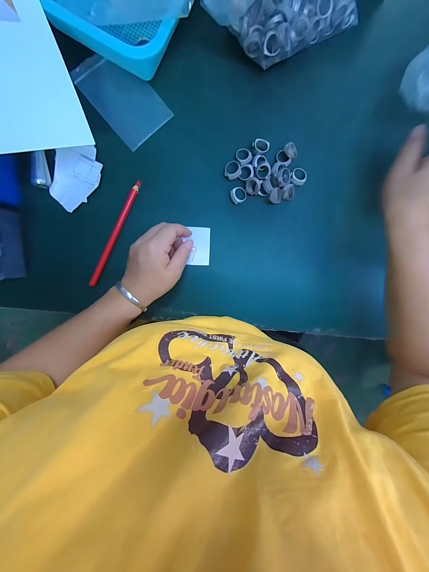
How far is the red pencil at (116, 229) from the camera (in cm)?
31.4
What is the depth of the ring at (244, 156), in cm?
31.9
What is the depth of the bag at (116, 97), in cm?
30.0
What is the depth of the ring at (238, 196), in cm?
32.3
